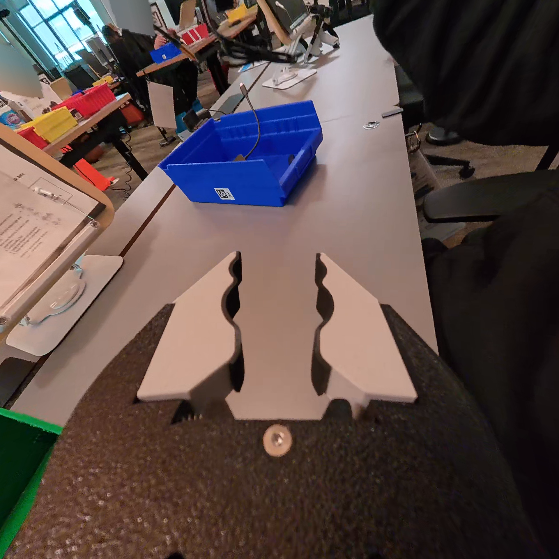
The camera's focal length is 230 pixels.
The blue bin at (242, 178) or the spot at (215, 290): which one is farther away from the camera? The blue bin at (242, 178) is further.
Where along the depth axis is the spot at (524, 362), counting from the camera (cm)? The depth is 18.0 cm.
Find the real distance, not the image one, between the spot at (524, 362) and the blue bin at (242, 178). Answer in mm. Estimated: 437 mm.
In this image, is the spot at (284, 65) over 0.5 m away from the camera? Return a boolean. True
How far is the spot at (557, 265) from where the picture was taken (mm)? Close to 178 mm.
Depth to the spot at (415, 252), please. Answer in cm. Approximately 31.3 cm.
